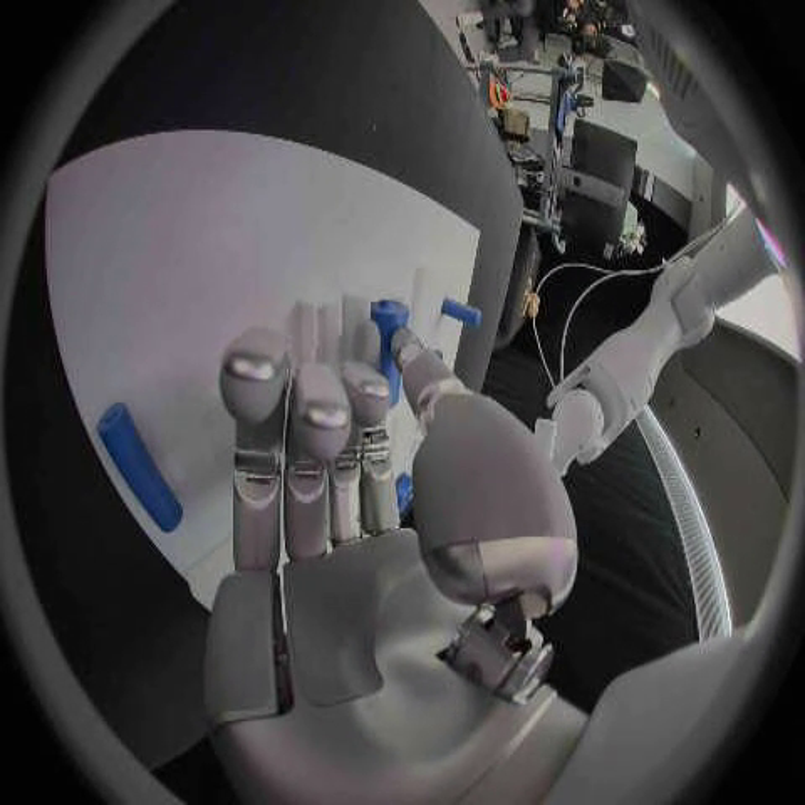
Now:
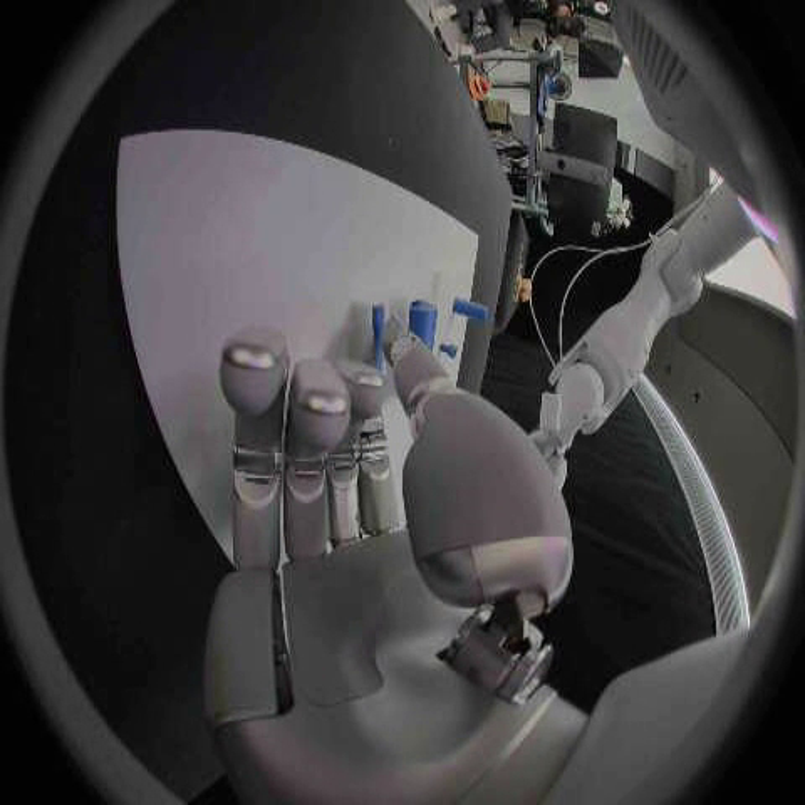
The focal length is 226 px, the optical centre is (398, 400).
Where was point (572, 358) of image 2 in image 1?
[573, 381]
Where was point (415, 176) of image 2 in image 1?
[401, 159]
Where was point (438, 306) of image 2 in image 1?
[424, 304]
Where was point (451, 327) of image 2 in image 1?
[439, 331]
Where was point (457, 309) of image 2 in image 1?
[445, 310]
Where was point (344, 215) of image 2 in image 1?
[304, 190]
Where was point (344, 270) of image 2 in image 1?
[301, 251]
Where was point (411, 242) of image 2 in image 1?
[392, 229]
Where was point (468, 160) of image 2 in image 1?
[472, 154]
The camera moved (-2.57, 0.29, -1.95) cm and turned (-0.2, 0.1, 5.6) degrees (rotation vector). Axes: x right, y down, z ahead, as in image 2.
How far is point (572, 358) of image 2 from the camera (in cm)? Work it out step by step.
Same point in image 1: (573, 381)
Lens distortion: too large to triangulate
Depth by eye: about 33.0 cm
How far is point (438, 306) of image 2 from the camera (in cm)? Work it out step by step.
Same point in image 1: (424, 304)
Lens distortion: too large to triangulate
Depth by eye: about 23.6 cm
